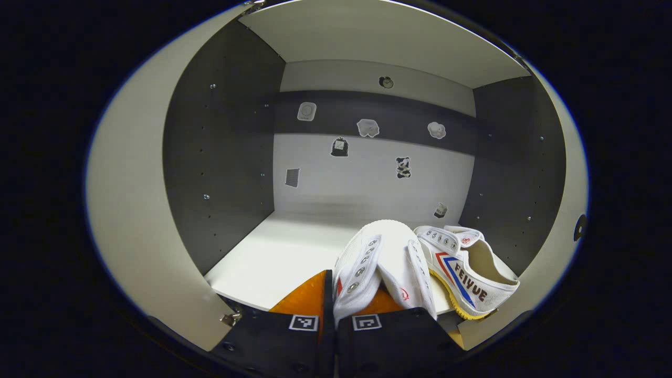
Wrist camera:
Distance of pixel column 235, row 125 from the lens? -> 21.0 cm, roughly.
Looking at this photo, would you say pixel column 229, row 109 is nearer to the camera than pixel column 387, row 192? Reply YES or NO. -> YES.
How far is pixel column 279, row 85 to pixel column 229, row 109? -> roughly 20.6 cm
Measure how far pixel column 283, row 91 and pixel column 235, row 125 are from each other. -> roughly 19.4 cm
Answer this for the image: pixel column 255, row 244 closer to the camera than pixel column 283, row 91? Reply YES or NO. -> YES.
